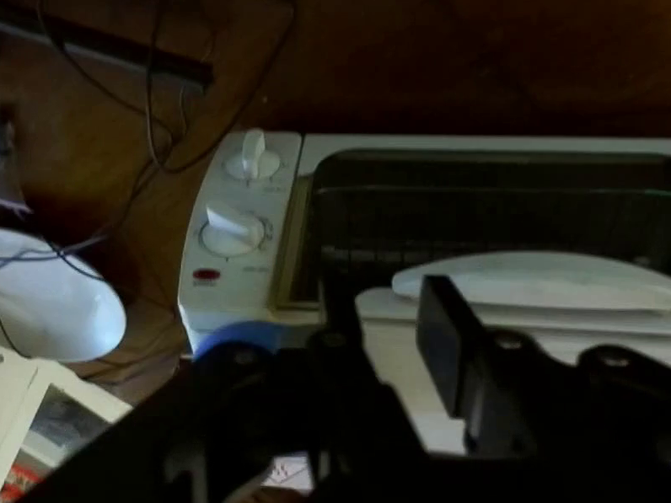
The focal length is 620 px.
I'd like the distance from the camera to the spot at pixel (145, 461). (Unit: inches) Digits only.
3.5
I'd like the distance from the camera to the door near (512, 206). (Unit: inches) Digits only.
18.0
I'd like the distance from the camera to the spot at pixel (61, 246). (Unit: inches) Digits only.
22.2
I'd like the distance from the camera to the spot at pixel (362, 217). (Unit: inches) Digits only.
18.7
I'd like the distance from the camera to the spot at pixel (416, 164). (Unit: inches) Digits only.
18.2
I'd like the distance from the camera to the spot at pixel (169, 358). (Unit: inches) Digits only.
29.4
